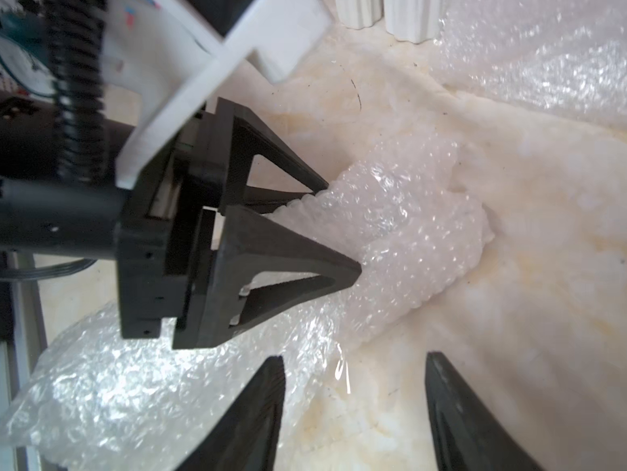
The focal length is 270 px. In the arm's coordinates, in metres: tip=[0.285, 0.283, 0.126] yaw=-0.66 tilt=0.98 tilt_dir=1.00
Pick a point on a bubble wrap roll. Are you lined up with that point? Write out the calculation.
Bubble wrap roll: at (118, 404)
Where the gripper would land if lowered straight down: (373, 383)
Gap right in the picture ≈ -0.113 m
Gap up in the picture ≈ -0.011 m
Picture right, in the arm's axes = (cos(yaw), sin(yaw)) = (cos(-0.66), sin(-0.66)) = (0.790, -0.613)
Picture up, in the arm's axes = (-sin(yaw), cos(yaw)) = (0.613, 0.790)
Move = gap right × picture right + gap up × picture up = -0.113 × (0.790, -0.613) + (-0.011) × (0.613, 0.790) = (-0.096, 0.061) m
New position = tip + move = (0.285, 0.283) + (-0.096, 0.061) = (0.189, 0.344) m
Length of the move = √((-0.096)² + 0.061²) = 0.114 m
Lined up (within 0.02 m)? 0.114 ≥ 0.02, so no
